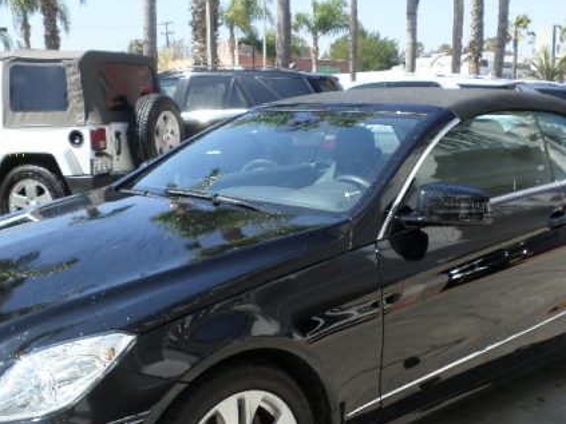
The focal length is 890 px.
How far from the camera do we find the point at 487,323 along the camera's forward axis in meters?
3.77

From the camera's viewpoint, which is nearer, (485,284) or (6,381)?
(6,381)

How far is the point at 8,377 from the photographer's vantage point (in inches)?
100

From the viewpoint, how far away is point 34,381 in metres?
2.54

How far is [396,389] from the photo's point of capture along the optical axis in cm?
340

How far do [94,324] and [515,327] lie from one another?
2.08 meters

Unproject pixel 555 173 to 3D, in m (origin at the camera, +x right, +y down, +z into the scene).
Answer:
(1.35, -0.19, 4.42)

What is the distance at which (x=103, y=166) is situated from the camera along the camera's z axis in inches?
336

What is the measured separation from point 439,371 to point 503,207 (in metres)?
0.85

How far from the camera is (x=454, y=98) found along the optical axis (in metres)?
4.09

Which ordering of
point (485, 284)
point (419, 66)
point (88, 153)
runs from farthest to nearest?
1. point (419, 66)
2. point (88, 153)
3. point (485, 284)

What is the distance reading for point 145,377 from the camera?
2.59m

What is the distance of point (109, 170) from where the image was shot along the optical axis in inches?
340

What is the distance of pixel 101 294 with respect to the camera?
2779mm

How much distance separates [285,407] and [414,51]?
31.1 m

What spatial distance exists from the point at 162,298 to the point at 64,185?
618 centimetres

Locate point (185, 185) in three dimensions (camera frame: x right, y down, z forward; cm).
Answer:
(-45, -12, 410)

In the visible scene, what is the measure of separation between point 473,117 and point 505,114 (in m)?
0.31

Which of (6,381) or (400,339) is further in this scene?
(400,339)

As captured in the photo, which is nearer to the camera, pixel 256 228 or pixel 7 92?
pixel 256 228

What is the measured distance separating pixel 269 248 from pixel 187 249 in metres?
0.29

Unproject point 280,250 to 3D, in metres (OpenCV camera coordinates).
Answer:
(-0.01, 0.14, 3.11)

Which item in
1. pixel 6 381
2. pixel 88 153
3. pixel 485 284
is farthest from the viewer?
pixel 88 153
